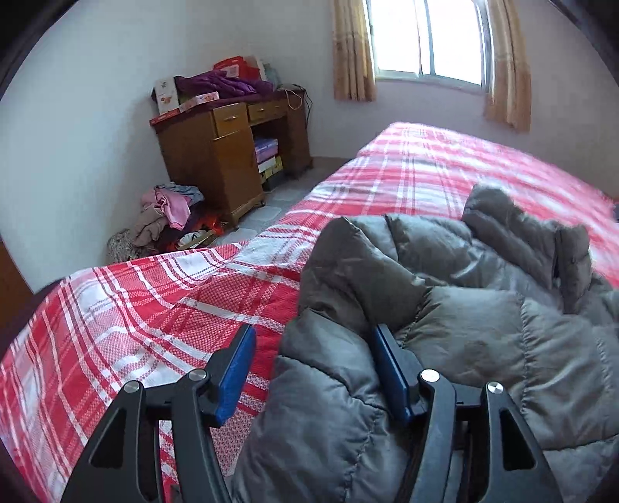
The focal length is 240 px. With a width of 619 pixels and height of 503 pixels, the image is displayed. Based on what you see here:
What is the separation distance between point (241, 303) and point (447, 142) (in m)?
0.80

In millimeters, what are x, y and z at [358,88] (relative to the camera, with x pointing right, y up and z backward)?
(365, 1356, -1420)

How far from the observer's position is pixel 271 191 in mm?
1732

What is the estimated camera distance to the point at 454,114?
1301 millimetres

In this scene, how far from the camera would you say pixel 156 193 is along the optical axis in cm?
109.1

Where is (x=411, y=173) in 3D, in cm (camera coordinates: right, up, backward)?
(17.1, 15.6, -35.6)

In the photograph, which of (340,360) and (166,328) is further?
(166,328)

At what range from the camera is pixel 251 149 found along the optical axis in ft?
4.27

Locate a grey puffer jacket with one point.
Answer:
(445, 302)

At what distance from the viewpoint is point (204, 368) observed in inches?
3.13

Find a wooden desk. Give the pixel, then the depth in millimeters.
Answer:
(228, 151), 1147 millimeters

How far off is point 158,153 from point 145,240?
61.1 centimetres

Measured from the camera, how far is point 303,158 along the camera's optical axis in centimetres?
190.3

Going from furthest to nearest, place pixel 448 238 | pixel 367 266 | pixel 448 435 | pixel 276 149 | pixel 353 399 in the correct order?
pixel 276 149 → pixel 448 238 → pixel 367 266 → pixel 353 399 → pixel 448 435

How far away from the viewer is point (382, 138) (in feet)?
2.05

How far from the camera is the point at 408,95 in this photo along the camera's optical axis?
1375mm

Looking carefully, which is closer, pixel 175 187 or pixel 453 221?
pixel 453 221

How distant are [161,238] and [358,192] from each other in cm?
126.7

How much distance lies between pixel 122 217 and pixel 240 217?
2.599 feet

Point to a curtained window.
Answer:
(430,39)
